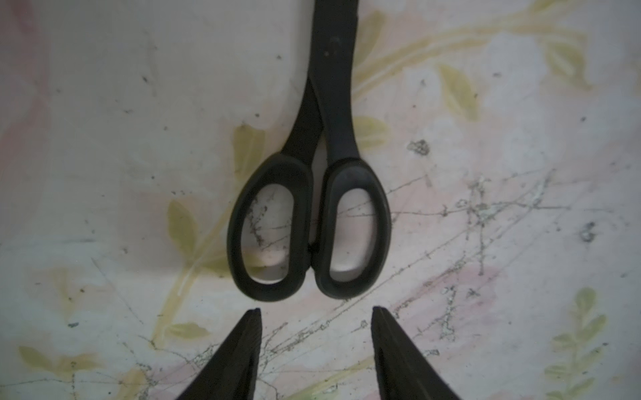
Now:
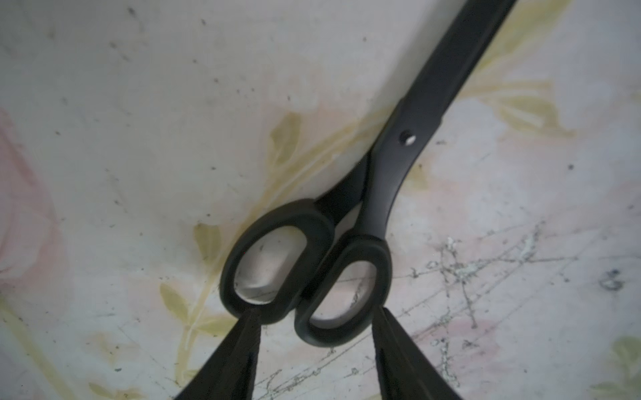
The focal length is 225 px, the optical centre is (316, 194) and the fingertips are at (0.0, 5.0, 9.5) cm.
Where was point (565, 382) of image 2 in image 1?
[536, 334]
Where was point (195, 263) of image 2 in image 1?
[223, 177]
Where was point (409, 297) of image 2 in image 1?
[434, 237]
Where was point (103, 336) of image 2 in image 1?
[65, 273]
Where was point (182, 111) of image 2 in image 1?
out of view
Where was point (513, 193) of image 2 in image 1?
[539, 137]
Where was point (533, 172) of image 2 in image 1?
[557, 119]
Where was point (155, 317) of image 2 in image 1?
[150, 247]
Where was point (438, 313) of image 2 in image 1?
[455, 257]
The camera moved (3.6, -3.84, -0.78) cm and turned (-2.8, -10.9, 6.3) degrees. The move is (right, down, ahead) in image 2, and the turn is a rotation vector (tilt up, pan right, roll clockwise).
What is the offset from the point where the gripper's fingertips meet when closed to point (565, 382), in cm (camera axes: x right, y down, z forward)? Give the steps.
Same point in image 1: (536, 334)
Lens distortion: small
With the camera's turn undone = (536, 334) rotated by (2.8, 10.9, -6.3) degrees = (649, 320)
Disparity in x = 649 - 565 = 84 px
Pixels from centre = 649 - 316 = 333 px
Depth = (focal length · move right - pixels from centre · move ahead) / disparity = (225 · 3.6 - 333 · (-0.78)) / 84 = (810 - (-259.74)) / 84 = 1069.74 / 84 = 12.7 cm
Right of the camera ≈ 14.1 cm
Down from the camera ≈ 10.0 cm
From the fingertips = (right, down, depth) - fingertips = (14.1, 10.0, 12.7) - (0.0, 5.0, 9.5) = (14.1, 5.0, 3.2) cm
Between the fingers? no
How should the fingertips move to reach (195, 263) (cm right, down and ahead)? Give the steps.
Same point in image 1: (223, 177)
Lens distortion: small
With the camera's turn undone = (223, 177) rotated by (2.8, 10.9, -6.3) degrees = (268, 175)
Disparity in y = 175 - 263 = -88 px
Pixels from centre = 175 - 194 = -19 px
Depth = (focal length · move down - pixels from centre · move ahead) / disparity = (225 · (-3.84) - (-19) · (-0.78)) / (-88) = (-864 - 14.82) / (-88) = -878.82 / (-88) = 10.0 cm
Right of the camera ≈ -5.4 cm
Down from the camera ≈ 2.9 cm
From the fingertips = (right, down, depth) - fingertips = (-5.4, 2.9, 10.0) - (0.0, 5.0, 9.5) = (-5.4, -2.1, 0.5) cm
Between the fingers? no
